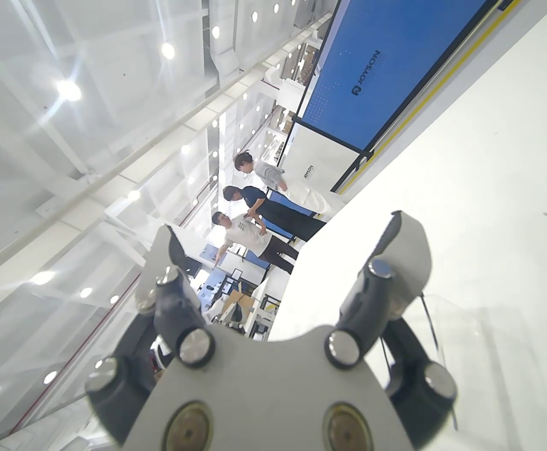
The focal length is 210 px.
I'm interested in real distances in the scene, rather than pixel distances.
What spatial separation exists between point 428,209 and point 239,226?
221.3 cm

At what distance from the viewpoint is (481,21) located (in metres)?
1.398

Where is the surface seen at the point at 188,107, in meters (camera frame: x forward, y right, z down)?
(3.573, -1.646, -1.992)

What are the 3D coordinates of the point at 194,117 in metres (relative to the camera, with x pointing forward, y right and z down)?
(3.623, -1.561, -1.832)

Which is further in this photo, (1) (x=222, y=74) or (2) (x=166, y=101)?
(1) (x=222, y=74)

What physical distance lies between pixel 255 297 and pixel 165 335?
2.107 metres

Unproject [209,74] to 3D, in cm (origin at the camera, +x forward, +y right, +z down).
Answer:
(360.2, -126.9, -263.8)

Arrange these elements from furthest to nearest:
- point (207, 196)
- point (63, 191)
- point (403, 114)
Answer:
point (207, 196) > point (63, 191) > point (403, 114)

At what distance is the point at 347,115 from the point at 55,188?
3.652 meters

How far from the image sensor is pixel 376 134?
2250 mm

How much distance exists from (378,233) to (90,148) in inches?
142.57

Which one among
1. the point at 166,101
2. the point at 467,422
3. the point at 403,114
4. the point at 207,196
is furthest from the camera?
the point at 207,196

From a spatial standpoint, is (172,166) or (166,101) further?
(172,166)

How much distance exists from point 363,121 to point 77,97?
3283 millimetres

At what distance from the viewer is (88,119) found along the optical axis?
2.378m

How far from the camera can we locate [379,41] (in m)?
1.702

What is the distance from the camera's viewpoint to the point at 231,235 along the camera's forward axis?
240.5 centimetres

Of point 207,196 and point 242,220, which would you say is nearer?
point 242,220

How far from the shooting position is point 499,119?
0.771 ft

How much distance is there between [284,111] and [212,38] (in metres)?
2.441

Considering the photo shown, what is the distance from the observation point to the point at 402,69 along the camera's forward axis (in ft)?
5.843

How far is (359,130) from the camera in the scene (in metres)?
2.275

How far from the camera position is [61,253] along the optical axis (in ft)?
7.549
